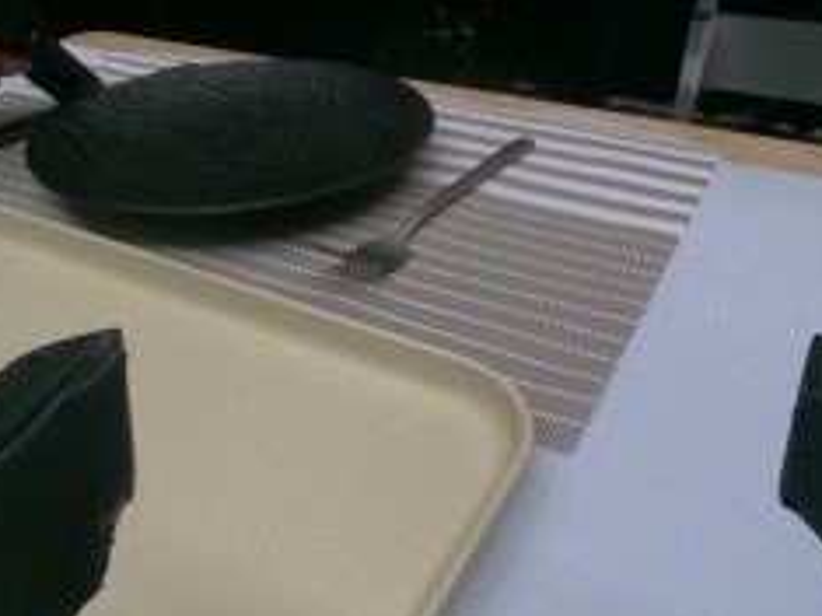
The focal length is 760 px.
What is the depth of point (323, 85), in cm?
45.5
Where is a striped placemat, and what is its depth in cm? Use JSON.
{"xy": [522, 288], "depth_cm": 30.3}
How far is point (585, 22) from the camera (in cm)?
170.0
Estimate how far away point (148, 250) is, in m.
0.333
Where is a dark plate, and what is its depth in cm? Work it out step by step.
Pixel: (250, 134)
Edge pixels: (28, 158), (432, 117)
Apparent size = sqrt((432 - 28)**2 + (158 - 117)**2) = 406 px
Real size ~ 20.1 cm
Distance from the camera = focal length * real size / apparent size = 760 * 20.1 / 406 = 37.6 cm
